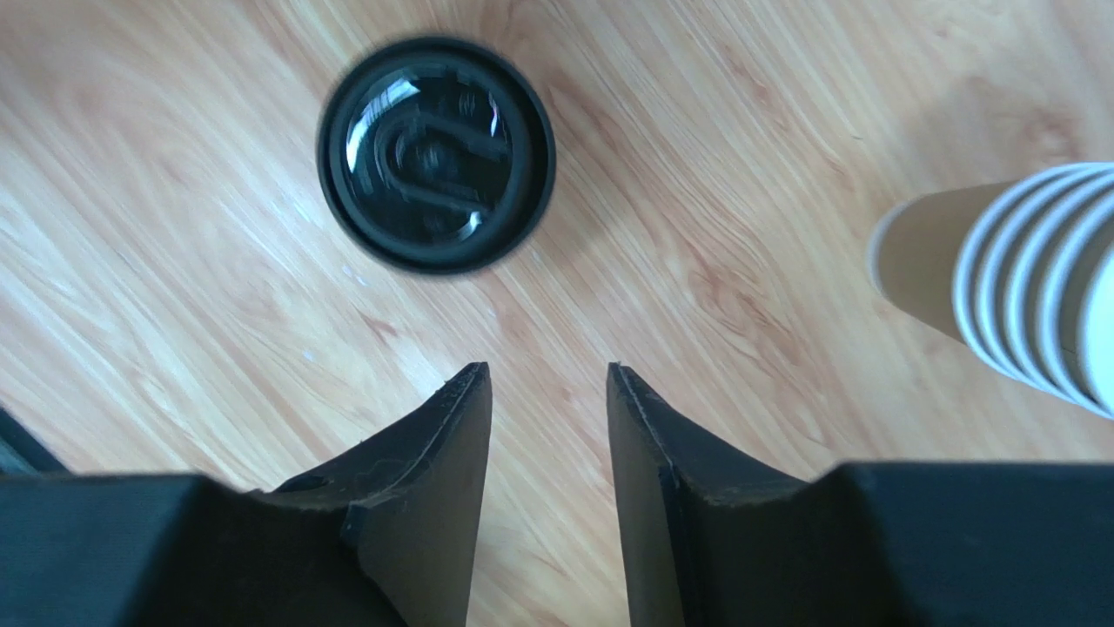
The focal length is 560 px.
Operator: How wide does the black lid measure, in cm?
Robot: 8.4
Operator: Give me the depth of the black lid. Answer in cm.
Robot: 19.3
